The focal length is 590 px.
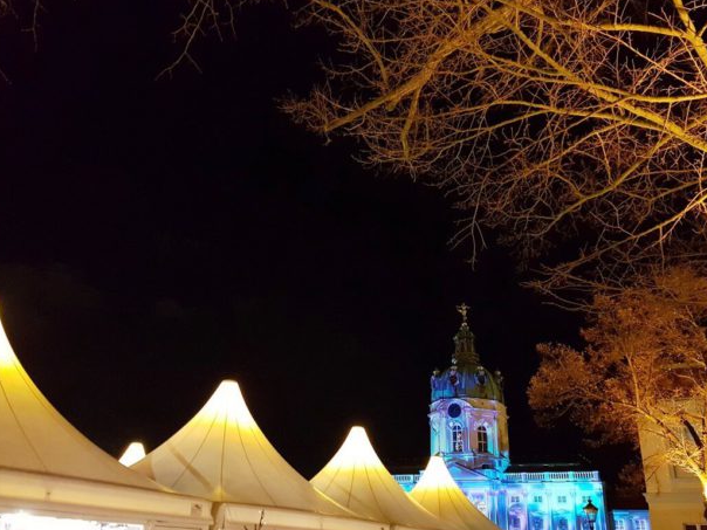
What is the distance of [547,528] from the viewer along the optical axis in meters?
52.4

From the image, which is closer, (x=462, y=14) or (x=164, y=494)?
(x=462, y=14)

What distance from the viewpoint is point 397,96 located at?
5.00 metres

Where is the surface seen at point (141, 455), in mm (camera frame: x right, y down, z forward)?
(-5746, 5167, 15988)

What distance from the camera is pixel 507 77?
5.31 m

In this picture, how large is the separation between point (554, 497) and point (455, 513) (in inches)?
1686

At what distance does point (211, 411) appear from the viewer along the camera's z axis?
10527 mm

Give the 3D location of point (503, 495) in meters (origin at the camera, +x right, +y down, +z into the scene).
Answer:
(14.06, 21.53, 54.52)

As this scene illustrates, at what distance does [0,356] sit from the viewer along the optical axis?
7090 mm

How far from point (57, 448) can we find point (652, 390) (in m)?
14.8

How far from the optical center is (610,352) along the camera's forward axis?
17.3 m

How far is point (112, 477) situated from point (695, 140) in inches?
278

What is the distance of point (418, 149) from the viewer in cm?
586

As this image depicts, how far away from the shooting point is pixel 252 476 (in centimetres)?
940

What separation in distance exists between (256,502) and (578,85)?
708cm

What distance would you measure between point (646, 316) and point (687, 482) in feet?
24.4

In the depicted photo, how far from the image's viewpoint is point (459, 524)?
1566 cm

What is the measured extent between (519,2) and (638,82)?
4.66ft

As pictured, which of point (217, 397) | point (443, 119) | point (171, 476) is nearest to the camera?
point (443, 119)

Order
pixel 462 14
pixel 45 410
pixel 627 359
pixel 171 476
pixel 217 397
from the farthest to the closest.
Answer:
pixel 627 359
pixel 217 397
pixel 171 476
pixel 45 410
pixel 462 14

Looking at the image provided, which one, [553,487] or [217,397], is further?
[553,487]

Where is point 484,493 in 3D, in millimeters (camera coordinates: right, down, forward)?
(12233, 21364, 54680)

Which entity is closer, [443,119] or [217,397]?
[443,119]
